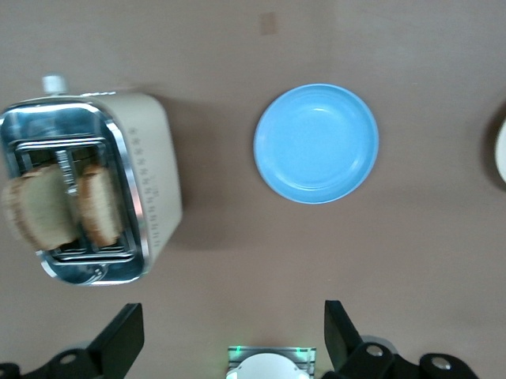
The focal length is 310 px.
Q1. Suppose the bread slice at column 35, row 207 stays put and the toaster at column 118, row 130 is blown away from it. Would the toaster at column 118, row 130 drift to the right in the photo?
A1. yes

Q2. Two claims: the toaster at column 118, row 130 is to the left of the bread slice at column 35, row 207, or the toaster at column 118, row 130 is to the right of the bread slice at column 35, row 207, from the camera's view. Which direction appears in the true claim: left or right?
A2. right

